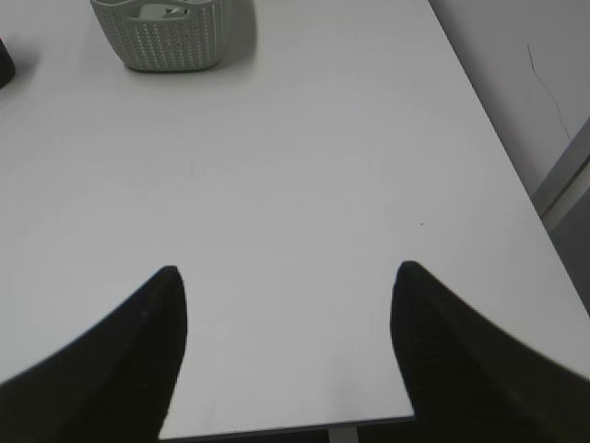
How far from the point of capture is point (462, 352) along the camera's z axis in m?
0.080

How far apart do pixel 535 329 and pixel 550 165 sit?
0.193 metres

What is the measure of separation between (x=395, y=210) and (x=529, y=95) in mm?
219

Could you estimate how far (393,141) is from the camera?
1.546 feet

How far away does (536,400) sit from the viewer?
6.4 centimetres

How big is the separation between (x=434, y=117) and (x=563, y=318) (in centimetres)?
23.8

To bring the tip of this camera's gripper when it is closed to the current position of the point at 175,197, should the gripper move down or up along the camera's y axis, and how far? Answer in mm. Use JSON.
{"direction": "up", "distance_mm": 32}

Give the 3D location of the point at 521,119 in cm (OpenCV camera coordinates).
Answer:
(24.9, -9.5, 50.6)

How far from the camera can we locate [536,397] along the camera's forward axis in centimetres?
6.5

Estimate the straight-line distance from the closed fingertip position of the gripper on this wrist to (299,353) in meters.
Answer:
0.229

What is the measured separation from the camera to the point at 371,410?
312 millimetres

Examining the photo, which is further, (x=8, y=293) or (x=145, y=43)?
(x=145, y=43)

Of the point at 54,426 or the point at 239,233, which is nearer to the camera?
the point at 54,426

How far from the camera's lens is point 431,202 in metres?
0.425

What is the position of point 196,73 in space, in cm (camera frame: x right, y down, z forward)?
(-11.7, -15.3, 53.0)

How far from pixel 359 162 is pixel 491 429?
392mm

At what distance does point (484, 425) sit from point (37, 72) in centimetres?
58.7

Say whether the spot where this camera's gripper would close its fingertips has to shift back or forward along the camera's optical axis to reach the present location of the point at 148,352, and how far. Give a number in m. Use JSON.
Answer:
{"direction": "back", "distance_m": 0.029}

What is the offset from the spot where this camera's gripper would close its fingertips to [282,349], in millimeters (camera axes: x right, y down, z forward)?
(-9, 81, 214)

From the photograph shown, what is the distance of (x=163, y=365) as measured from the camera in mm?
101

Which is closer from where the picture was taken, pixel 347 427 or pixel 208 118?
pixel 347 427

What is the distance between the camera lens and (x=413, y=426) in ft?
1.020

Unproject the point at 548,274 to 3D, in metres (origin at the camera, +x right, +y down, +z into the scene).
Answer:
(0.211, 0.058, 0.382)

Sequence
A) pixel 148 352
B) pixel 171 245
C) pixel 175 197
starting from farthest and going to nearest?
1. pixel 175 197
2. pixel 171 245
3. pixel 148 352

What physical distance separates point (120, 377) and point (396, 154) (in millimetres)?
413

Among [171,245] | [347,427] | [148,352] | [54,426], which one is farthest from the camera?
[171,245]

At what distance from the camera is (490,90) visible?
1.819ft
